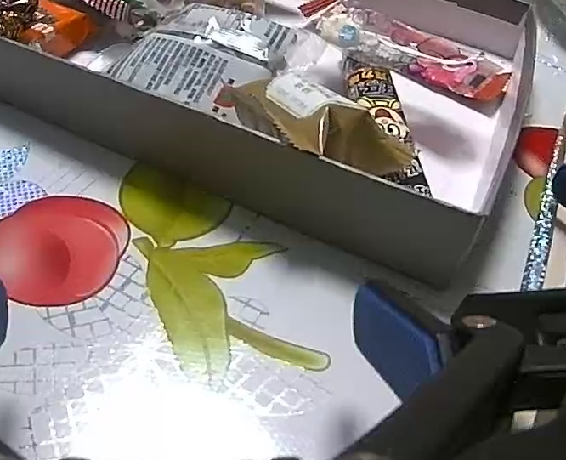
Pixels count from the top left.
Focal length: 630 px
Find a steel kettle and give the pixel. not in frame
Point to a grey box, then give the depth in meters. (x=164, y=139), 0.235 m
